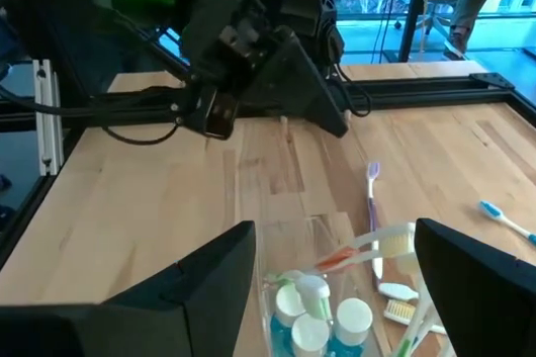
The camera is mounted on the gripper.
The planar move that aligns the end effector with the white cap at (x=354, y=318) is 1in right and 4in down.
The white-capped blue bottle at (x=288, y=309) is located 5in from the end effector's fingertips.
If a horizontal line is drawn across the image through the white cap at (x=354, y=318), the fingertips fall above it.
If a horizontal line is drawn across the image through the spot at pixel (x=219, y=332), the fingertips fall above it.
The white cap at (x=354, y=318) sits 8in from the camera.
